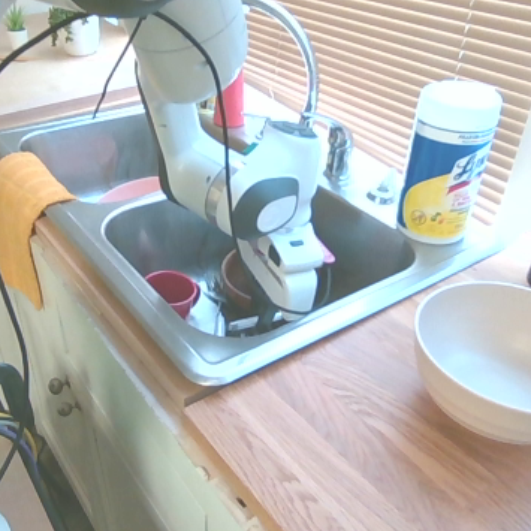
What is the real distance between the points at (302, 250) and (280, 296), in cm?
7.9
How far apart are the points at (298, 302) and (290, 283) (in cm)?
3.4
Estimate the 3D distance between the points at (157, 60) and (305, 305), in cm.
41.1
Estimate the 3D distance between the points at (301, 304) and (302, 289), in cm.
2.4
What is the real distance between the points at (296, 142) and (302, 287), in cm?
19.5
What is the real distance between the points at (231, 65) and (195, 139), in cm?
21.0
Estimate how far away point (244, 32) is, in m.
0.53
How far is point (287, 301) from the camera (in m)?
0.80
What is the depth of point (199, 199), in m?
0.73
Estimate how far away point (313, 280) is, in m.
0.80
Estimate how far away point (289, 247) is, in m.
0.79
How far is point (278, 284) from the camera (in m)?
0.83
